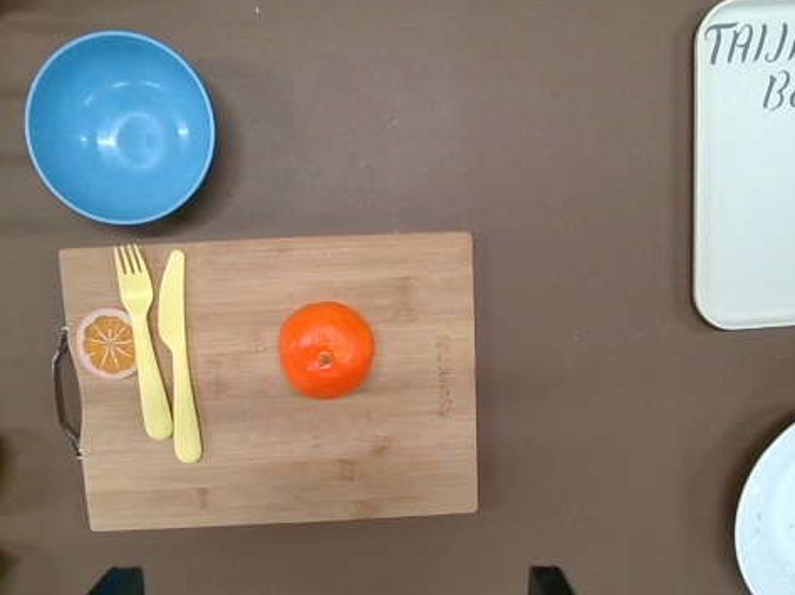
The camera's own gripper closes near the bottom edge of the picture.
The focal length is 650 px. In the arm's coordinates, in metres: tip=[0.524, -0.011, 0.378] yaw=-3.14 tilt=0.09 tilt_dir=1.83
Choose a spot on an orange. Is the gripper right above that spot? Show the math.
Orange: pixel (327, 341)
Spot straight below the gripper: (356, 345)
Error right in the image ≈ -0.021 m
Error up in the image ≈ 0.004 m
Image right, in the arm's axes = (cos(yaw), sin(yaw)) = (cos(-3.14), sin(-3.14)) = (-1.000, -0.002)
Image up, in the arm's axes = (-sin(yaw), cos(yaw)) = (0.002, -1.000)
Move = error right · image right + error up · image up = -0.021 · (-1.000, -0.002) + 0.004 · (0.002, -1.000) = (0.021, -0.004) m
New position = tip + move = (0.524, -0.011) + (0.021, -0.004) = (0.545, -0.015) m
Length of the move = √(0.021² + (-0.004)²) = 0.021 m
Lined up (within 0.02 m)? 0.021 ≥ 0.02, so no
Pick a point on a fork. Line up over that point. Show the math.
Fork: pixel (136, 290)
Spot straight below the gripper: (356, 345)
Error right in the image ≈ -0.174 m
Error up in the image ≈ 0.040 m
Image right, in the arm's axes = (cos(yaw), sin(yaw)) = (cos(-3.14), sin(-3.14)) = (-1.000, -0.002)
Image up, in the arm's axes = (-sin(yaw), cos(yaw)) = (0.002, -1.000)
Move = error right · image right + error up · image up = -0.174 · (-1.000, -0.002) + 0.040 · (0.002, -1.000) = (0.174, -0.040) m
New position = tip + move = (0.524, -0.011) + (0.174, -0.040) = (0.698, -0.051) m
Length of the move = √(0.174² + (-0.040)²) = 0.179 m
Lined up before the move (within 0.02 m)? 0.179 ≥ 0.02, so no
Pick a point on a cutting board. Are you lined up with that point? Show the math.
Cutting board: pixel (386, 450)
Spot straight below the gripper: (356, 345)
Error right in the image ≈ 0.022 m
Error up in the image ≈ -0.099 m
Image right, in the arm's axes = (cos(yaw), sin(yaw)) = (cos(-3.14), sin(-3.14)) = (-1.000, -0.002)
Image up, in the arm's axes = (-sin(yaw), cos(yaw)) = (0.002, -1.000)
Move = error right · image right + error up · image up = 0.022 · (-1.000, -0.002) + (-0.099) · (0.002, -1.000) = (-0.022, 0.099) m
New position = tip + move = (0.524, -0.011) + (-0.022, 0.099) = (0.502, 0.088) m
Length of the move = √((-0.022)² + 0.099²) = 0.101 m
Lined up (within 0.02 m)? 0.101 ≥ 0.02, so no
